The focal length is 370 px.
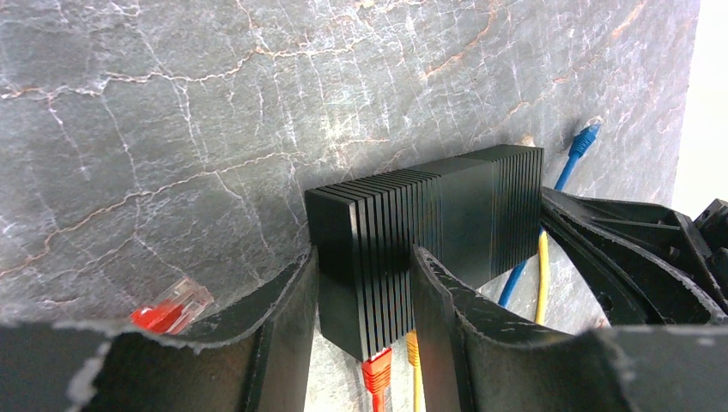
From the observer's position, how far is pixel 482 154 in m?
0.199

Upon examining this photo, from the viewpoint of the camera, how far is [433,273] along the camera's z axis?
0.110 meters

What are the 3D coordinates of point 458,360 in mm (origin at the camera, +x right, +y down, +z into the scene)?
(17, 29, 69)

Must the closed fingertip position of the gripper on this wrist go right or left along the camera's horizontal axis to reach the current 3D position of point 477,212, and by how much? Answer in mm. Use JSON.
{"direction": "right", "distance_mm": 54}

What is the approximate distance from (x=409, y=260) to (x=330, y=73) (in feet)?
0.267

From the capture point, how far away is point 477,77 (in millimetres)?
203

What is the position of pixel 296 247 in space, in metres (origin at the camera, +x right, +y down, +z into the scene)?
(-0.029, 0.016, 0.148)

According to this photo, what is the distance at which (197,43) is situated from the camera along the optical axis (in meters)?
0.113

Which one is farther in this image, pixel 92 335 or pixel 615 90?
pixel 615 90

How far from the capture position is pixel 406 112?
6.85 inches

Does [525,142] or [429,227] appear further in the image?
[525,142]

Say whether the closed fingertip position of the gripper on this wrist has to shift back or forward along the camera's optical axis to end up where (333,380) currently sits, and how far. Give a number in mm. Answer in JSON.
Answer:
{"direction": "forward", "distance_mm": 25}

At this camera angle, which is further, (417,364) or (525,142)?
(525,142)

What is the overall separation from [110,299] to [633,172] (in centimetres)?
48.5

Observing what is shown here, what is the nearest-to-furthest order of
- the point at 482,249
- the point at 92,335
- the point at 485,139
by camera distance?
the point at 92,335
the point at 482,249
the point at 485,139

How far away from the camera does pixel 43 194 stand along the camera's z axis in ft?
0.315

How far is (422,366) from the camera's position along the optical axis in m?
0.113

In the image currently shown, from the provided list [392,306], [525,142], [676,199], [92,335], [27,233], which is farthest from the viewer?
[676,199]

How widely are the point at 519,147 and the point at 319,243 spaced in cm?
13.3

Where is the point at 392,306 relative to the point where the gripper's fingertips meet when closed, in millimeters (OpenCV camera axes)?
(11, 22, 3)

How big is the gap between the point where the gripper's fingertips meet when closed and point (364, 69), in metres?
0.076

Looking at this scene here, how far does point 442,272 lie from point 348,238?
0.123ft

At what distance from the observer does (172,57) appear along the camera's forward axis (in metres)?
0.109

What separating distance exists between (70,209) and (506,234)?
0.185m

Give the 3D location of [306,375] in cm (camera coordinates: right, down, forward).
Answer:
(-1.9, 5.1, 11.2)

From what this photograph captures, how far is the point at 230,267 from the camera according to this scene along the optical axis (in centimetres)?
13.2

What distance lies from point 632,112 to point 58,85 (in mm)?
453
